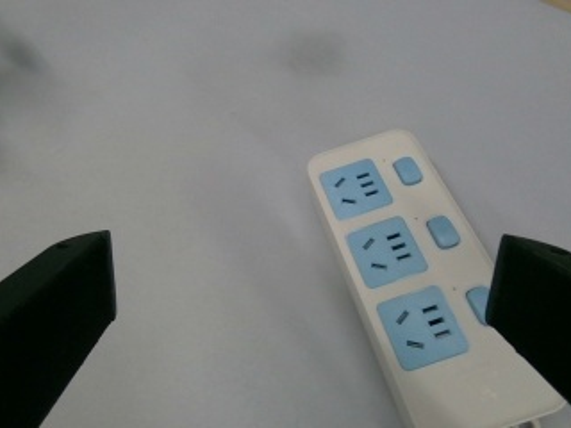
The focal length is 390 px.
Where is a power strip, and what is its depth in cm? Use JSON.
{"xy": [414, 259], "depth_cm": 20.3}
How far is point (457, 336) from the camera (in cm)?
18.3
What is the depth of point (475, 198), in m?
0.243
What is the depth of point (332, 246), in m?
0.223
